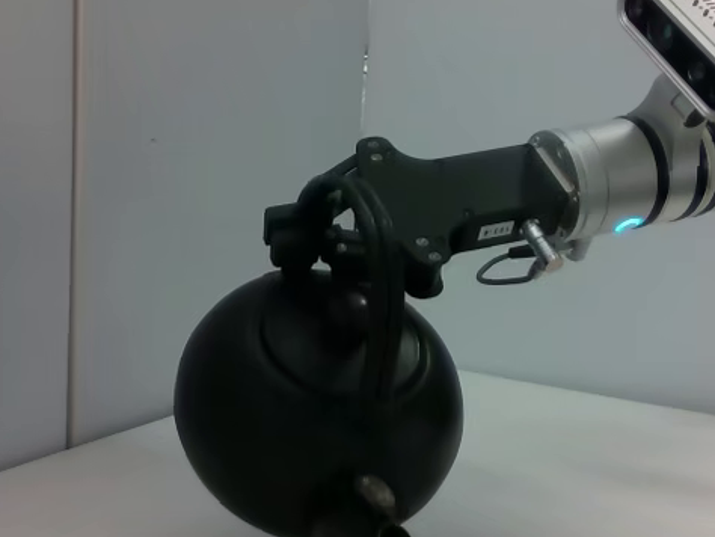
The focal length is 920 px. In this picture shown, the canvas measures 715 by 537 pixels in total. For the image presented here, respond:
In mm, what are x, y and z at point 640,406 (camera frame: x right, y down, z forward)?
(243, 119, 812)

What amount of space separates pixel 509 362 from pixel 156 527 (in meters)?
0.482

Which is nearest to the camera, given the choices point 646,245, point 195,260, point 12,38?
point 12,38

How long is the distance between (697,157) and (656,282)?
0.421 metres

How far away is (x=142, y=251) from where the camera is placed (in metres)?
0.652

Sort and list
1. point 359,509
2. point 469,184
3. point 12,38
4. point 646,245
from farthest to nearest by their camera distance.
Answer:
point 646,245 → point 12,38 → point 469,184 → point 359,509

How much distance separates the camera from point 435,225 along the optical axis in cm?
38.6

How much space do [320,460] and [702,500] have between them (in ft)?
1.113

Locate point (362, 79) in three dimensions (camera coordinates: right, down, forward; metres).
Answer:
(0.005, -0.189, 0.922)

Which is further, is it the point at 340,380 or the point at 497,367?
the point at 497,367

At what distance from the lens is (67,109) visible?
1.886 ft

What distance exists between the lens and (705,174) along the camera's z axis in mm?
428

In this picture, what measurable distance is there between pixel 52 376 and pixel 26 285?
6.6 cm

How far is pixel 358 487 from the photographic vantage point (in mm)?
338

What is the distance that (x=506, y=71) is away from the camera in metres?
0.871

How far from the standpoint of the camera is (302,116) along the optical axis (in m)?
0.825

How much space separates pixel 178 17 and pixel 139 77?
62 mm

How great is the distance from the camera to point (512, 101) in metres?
0.869

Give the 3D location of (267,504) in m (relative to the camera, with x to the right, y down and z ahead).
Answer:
(-0.034, 0.090, 0.348)

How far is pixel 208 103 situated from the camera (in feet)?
2.302

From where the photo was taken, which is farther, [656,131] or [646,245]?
[646,245]

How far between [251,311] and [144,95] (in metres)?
0.318

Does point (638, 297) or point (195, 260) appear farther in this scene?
point (638, 297)
